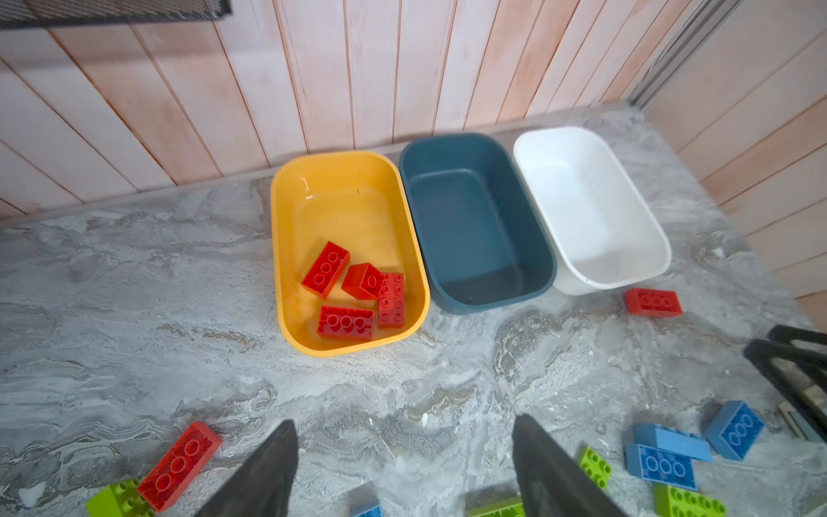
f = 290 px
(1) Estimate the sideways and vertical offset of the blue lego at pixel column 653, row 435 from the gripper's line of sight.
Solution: Right 11.1 inches / down 8.8 inches.
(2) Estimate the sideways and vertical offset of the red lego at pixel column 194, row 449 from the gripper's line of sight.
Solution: Left 8.3 inches / down 7.7 inches.
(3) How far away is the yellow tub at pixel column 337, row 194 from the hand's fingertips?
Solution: Approx. 14.9 inches.
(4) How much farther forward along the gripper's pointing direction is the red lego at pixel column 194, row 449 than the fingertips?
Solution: Approx. 4.6 inches.
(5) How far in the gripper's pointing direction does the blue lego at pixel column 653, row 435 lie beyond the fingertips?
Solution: Approx. 5.8 inches.
